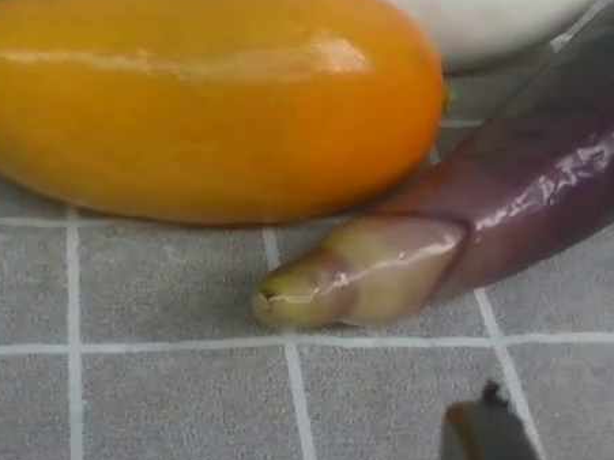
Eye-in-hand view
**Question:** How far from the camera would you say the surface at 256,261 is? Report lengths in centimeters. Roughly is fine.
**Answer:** 30 cm

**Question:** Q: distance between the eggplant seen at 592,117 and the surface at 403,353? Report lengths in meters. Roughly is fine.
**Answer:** 0.07 m

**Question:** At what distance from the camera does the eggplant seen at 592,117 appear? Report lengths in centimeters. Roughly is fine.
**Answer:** 30 cm

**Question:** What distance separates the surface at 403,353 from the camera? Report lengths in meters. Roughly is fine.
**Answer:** 0.28 m

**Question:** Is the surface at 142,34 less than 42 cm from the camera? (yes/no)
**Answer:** yes

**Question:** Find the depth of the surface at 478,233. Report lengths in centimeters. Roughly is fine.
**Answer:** 27 cm

